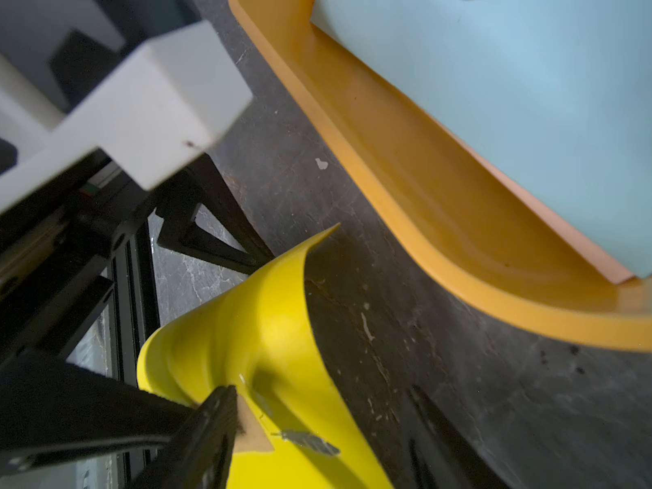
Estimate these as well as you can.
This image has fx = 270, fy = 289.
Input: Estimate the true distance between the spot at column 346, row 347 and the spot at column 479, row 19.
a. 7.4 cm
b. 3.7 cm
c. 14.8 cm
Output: c
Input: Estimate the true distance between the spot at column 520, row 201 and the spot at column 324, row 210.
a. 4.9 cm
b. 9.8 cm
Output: b
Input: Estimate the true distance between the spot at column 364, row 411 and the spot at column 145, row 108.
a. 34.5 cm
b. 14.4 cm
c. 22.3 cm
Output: b
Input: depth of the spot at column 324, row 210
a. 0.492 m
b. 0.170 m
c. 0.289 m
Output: b
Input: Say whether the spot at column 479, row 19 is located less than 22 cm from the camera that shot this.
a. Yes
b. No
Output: a
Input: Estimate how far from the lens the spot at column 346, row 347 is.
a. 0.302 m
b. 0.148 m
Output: b
